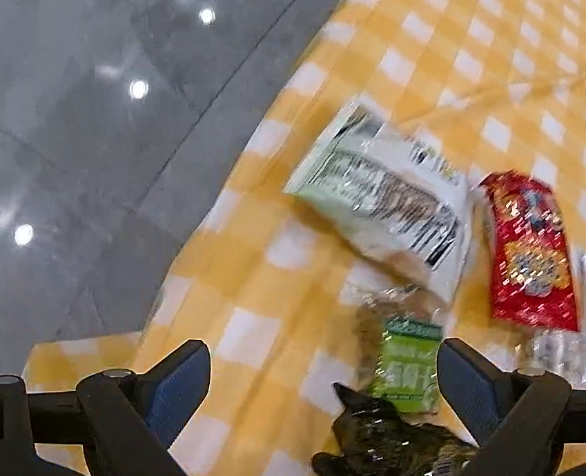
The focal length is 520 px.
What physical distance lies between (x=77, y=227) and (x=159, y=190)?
132mm

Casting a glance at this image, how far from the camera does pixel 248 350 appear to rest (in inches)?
10.46

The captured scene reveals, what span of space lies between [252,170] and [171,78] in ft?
1.85

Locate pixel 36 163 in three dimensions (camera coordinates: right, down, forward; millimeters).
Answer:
(-371, -106, 673)

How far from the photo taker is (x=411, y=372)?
0.26 m

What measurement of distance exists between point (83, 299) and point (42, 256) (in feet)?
0.27

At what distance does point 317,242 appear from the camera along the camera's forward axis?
302mm

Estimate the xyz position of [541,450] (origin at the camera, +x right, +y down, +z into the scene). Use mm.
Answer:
(38, 34, 69)

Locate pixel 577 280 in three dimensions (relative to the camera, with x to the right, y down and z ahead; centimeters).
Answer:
(22.6, 3.5, 36.5)

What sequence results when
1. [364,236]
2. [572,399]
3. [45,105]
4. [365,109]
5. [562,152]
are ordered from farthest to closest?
[45,105] → [562,152] → [365,109] → [364,236] → [572,399]

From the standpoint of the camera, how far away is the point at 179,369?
11.5 centimetres

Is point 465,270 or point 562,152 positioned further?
point 562,152

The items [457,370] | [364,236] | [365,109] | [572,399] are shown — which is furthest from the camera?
[365,109]

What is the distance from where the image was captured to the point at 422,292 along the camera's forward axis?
0.965 ft

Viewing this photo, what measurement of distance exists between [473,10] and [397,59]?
15.0 cm

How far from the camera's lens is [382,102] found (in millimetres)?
365

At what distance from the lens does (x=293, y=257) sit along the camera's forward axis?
0.29 m

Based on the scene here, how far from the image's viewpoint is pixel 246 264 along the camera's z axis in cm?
28.3

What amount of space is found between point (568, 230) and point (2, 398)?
41.7cm

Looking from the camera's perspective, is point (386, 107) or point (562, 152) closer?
point (386, 107)

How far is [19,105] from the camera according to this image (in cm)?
69.1

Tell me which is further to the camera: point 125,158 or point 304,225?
point 125,158

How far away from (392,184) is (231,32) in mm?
697
